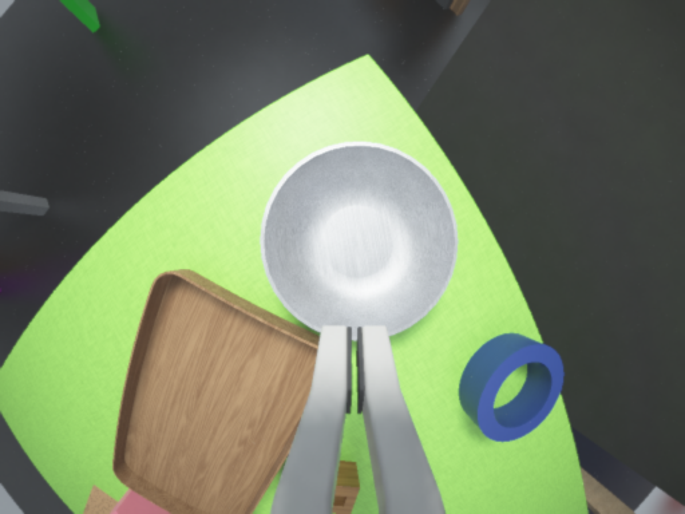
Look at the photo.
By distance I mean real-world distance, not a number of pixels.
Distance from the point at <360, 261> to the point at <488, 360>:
160 millimetres
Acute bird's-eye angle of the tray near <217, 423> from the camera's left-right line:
64 deg
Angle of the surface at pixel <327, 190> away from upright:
55 deg
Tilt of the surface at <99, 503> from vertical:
56 deg
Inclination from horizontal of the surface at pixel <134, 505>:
90 deg
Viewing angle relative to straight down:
3 deg
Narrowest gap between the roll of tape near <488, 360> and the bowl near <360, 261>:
91 millimetres
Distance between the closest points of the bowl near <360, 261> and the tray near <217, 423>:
17 millimetres
